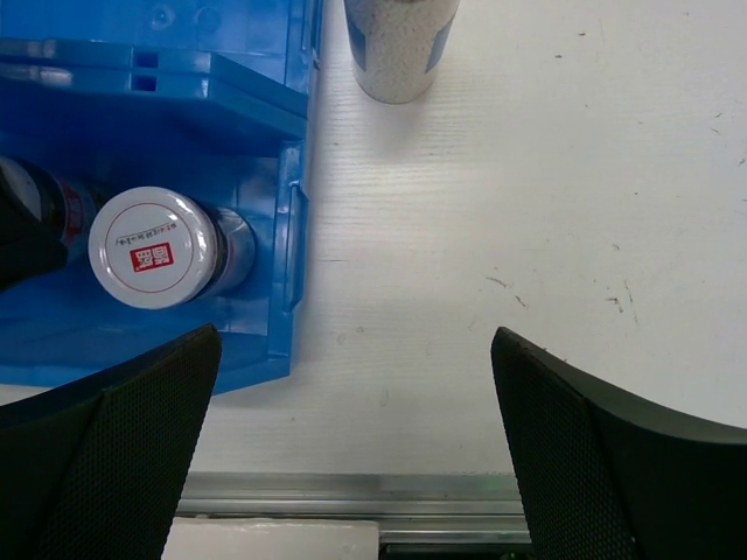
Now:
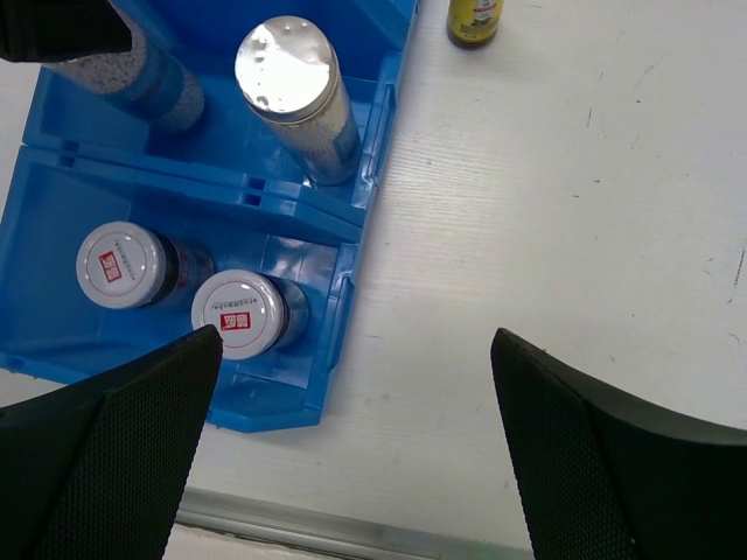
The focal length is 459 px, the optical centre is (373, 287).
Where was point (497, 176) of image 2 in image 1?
[464, 45]
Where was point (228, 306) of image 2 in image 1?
[138, 238]
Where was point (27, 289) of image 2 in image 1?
out of view
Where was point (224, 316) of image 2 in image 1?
[135, 253]
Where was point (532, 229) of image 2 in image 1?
[512, 107]
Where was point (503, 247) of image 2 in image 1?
[479, 133]
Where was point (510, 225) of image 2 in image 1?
[485, 105]
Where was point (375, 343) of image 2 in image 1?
[340, 269]
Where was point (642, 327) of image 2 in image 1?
[645, 209]
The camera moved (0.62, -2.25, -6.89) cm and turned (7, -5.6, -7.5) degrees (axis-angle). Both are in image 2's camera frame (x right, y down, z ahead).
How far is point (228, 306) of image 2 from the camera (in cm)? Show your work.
Same point in image 1: (138, 238)
Lens distortion: small
With the camera's turn undone = (138, 238) rotated by (-7, 5.6, 7.5) degrees = (198, 269)
Parallax in y = 269 - 306 = -37 px
Pixels from centre = 269 - 287 = -18 px
Depth = (focal length * move down - pixels from centre * move ahead) / parallax = (459 * (-2.25) - (-18) * (-6.89)) / (-37) = (-1032.75 - 124.02) / (-37) = -1156.77 / (-37) = 31.3 cm
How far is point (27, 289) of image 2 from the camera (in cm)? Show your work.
Same point in image 1: out of view, so can't triangulate
Depth by eye ~ 32.5 cm
